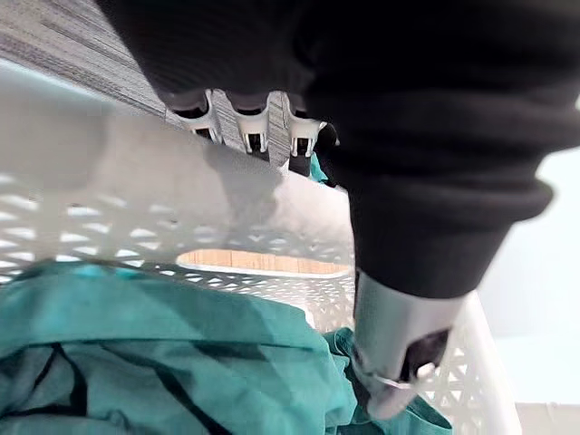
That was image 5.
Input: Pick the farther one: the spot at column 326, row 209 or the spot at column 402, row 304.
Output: The spot at column 326, row 209.
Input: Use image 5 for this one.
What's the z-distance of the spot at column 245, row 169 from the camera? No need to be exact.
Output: Roughly 78 millimetres.
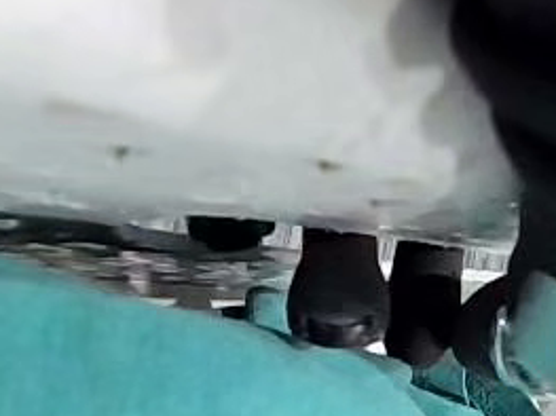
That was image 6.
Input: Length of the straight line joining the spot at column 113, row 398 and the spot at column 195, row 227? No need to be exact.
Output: Roughly 36 millimetres.
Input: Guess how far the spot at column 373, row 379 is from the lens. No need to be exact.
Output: Roughly 105 millimetres.
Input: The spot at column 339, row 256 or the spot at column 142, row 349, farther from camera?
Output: The spot at column 339, row 256.
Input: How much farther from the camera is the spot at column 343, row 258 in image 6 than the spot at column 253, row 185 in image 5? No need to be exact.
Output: 34 millimetres.
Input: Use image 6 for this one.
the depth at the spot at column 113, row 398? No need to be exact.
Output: Roughly 77 millimetres.
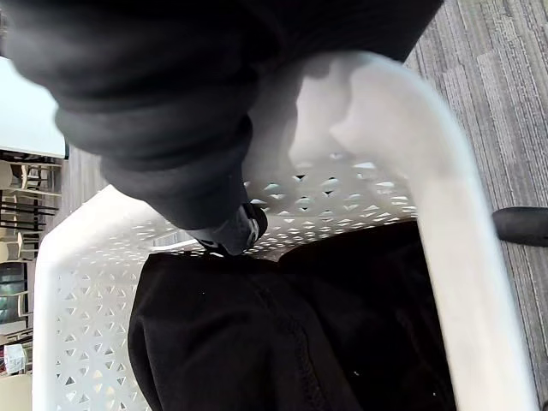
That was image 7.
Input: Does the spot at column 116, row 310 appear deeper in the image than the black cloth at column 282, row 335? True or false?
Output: True.
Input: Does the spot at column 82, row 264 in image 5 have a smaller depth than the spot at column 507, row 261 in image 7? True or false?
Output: True.
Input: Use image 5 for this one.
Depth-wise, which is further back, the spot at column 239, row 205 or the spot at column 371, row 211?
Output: The spot at column 239, row 205.
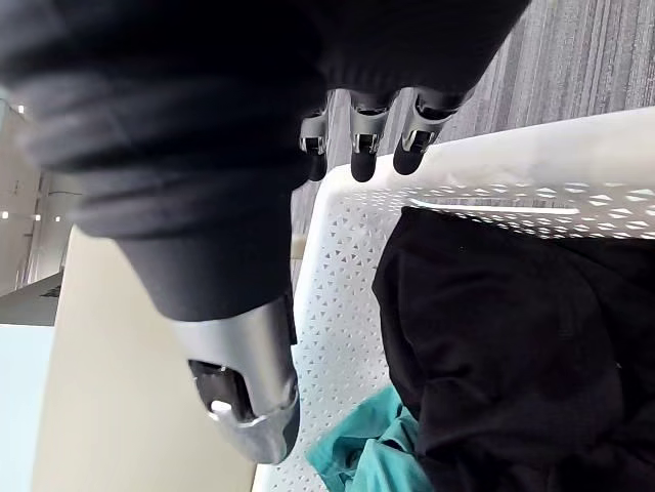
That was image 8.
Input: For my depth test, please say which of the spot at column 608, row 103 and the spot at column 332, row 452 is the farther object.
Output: The spot at column 608, row 103.
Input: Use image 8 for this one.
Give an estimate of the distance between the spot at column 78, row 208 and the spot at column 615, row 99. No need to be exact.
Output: Roughly 812 millimetres.
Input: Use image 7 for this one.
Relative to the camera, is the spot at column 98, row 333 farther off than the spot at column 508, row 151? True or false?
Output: False.
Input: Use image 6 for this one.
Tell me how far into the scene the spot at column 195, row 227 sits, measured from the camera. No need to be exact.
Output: Roughly 106 millimetres.
